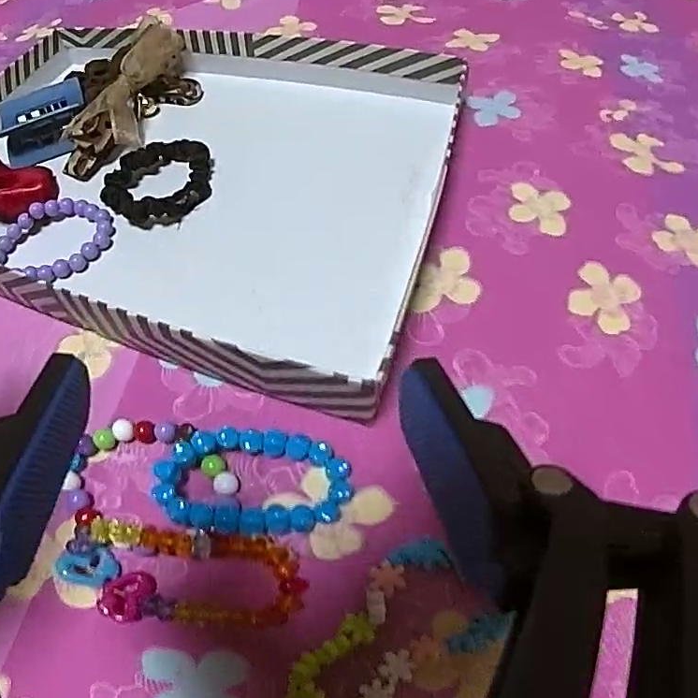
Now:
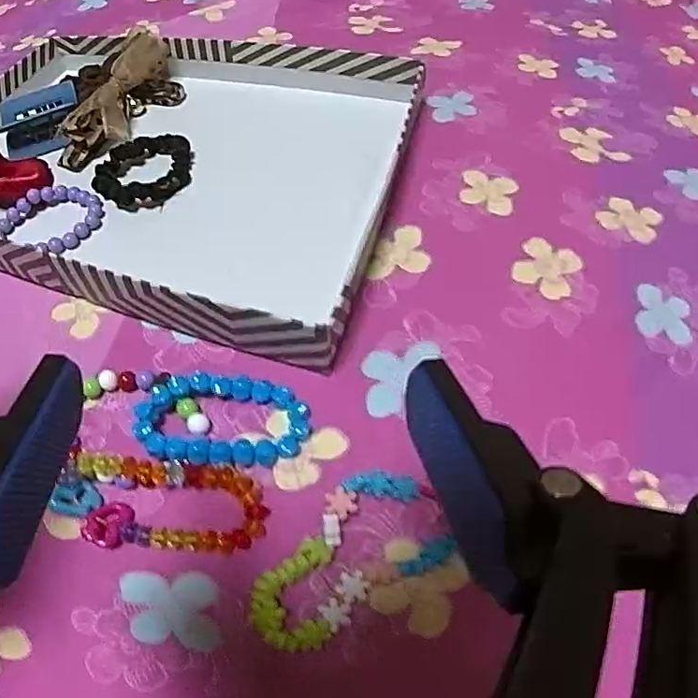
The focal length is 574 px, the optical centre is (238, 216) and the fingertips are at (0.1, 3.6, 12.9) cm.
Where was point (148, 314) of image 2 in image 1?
[166, 354]
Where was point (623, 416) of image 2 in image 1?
[683, 466]
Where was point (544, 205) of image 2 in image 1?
[598, 223]
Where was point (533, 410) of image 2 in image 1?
[592, 462]
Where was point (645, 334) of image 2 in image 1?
out of view
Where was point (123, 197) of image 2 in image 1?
[136, 213]
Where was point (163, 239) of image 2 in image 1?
[181, 266]
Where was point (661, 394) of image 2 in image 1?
out of view
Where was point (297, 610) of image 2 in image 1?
[336, 690]
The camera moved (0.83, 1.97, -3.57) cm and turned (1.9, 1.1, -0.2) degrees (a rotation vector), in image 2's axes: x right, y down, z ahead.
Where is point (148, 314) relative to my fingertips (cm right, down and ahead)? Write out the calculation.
Same point in image 1: (166, 354)
Lens distortion: small
Without the rotation = (166, 354) rotated by (-1.9, -1.1, 0.2) degrees = (154, 374)
Disparity in y = 374 - 314 = 60 px
Pixels from centre = 374 - 216 = 158 px
Depth = (focal length * move down - pixels from centre * move ahead) / disparity = (574 * 1.97 - 158 * (-3.57)) / 60 = (1130.78 - (-564.06)) / 60 = 1694.84 / 60 = 28.2 cm
Right of the camera = (x - centre x) * depth / focal length = (148 - 238) * 28.2 / 574 = -4.4 cm
Down from the camera = (y - centre y) * depth / focal length = (314 - 216) * 28.2 / 574 = 4.8 cm
From the fingertips = (right, down, depth) - fingertips = (-4.4, 4.8, 28.2) - (0.1, 3.6, 12.9) = (-4.5, 1.2, 15.3) cm
Between the fingers? no
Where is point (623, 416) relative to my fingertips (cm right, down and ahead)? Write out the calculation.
Same point in image 1: (683, 466)
Lens distortion: too large to triangulate
Depth by eye: about 19.9 cm
Right of the camera: about 16.9 cm
Down from the camera: about 8.8 cm
From the fingertips = (right, down, depth) - fingertips = (16.9, 8.8, 19.9) - (0.1, 3.6, 12.9) = (16.8, 5.2, 7.0) cm
Between the fingers? no
